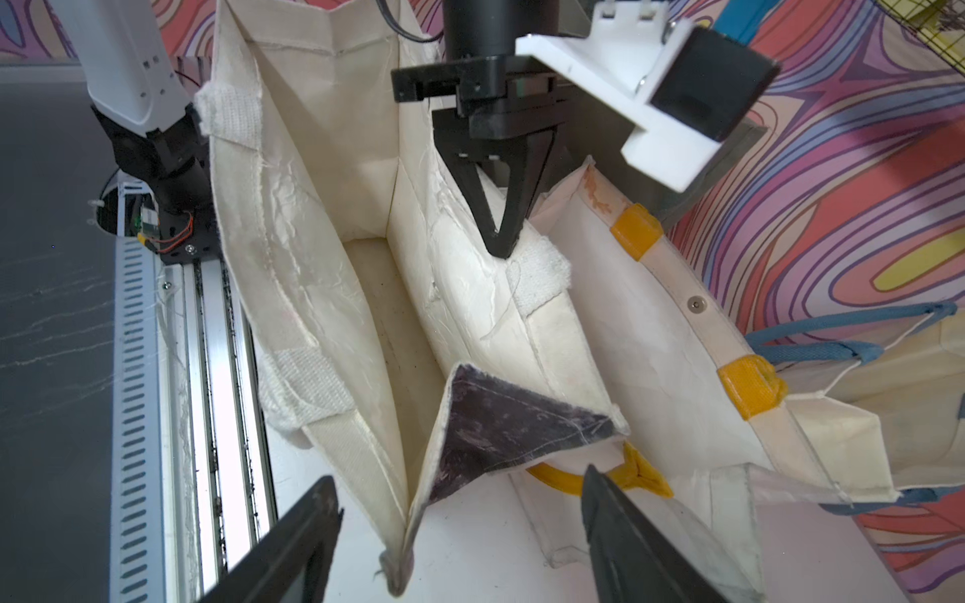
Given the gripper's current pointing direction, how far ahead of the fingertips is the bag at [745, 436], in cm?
The bag at [745, 436]: 14.0 cm.
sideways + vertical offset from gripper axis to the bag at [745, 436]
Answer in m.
Move 0.226 m right and 0.127 m down.
